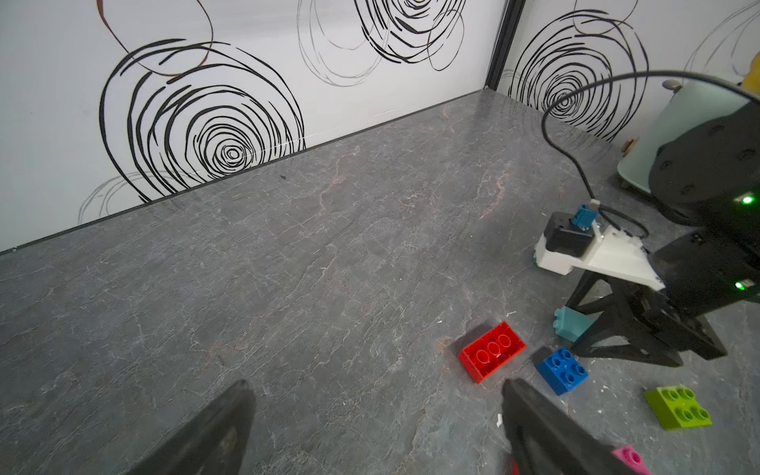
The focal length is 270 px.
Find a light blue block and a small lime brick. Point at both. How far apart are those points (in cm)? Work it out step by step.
Light blue block: at (574, 322), depth ≈ 30.9 cm
Small lime brick: at (674, 404), depth ≈ 25.4 cm
Difference in the image plane ≈ 8.1 cm
Depth difference = 30.9 - 25.4 = 5.5 cm
Total distance = √(difference in the image plane² + depth difference²) = √(8.1² + 5.5²) = 9.8 cm
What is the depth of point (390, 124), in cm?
62.8
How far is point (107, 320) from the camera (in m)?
0.309
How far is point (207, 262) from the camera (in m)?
0.365
